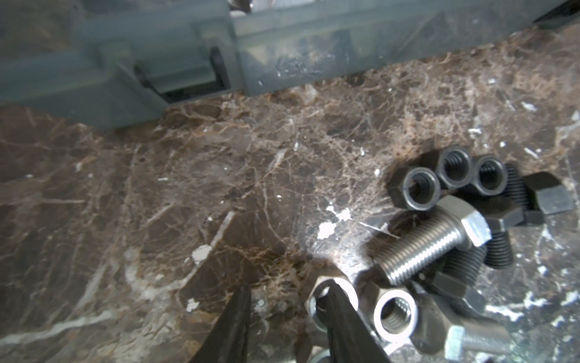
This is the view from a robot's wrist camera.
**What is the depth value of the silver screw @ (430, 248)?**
96 mm

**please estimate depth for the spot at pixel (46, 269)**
92 mm

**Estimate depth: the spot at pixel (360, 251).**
110 mm

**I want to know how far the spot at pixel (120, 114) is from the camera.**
80 mm

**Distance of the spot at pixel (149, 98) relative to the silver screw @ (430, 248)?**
134 mm

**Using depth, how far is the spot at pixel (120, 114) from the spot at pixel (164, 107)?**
16 mm

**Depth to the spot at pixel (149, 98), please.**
75 mm

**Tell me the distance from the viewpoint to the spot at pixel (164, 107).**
88 mm

